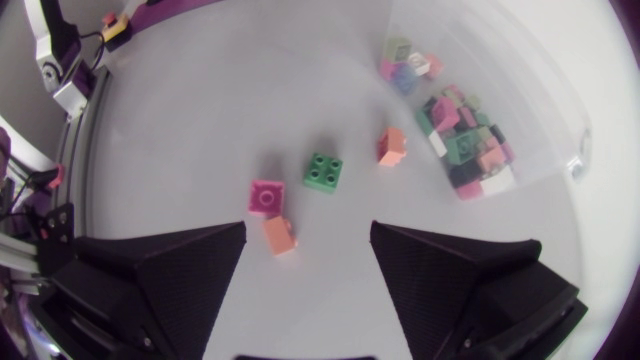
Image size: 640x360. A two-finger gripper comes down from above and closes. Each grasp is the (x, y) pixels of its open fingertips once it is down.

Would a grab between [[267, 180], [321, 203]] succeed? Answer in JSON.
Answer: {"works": false, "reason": "misses"}

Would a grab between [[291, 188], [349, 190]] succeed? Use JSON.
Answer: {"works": true}

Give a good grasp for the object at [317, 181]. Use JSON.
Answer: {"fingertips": [[298, 168], [346, 183]]}

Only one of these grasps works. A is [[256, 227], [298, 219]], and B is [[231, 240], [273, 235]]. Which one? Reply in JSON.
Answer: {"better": "A", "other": "finger_hits_object"}

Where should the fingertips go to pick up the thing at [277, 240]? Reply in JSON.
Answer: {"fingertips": [[259, 244], [303, 230]]}

